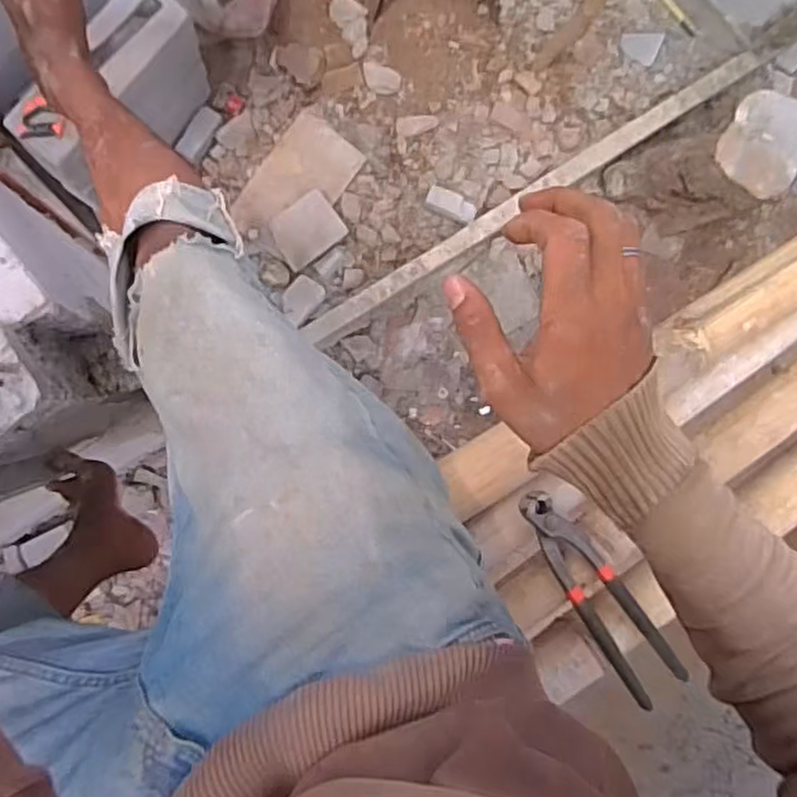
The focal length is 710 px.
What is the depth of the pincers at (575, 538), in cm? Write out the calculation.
Opposite edges: (547, 494), (679, 679)
Physical size ≈ 20.0 cm
Size in the image = √((679 - 547)² + (679 - 494)²) = 227 px
Depth = focal length · physical size / size in the image = 710 · 20.0 / 227 = 62.6 cm
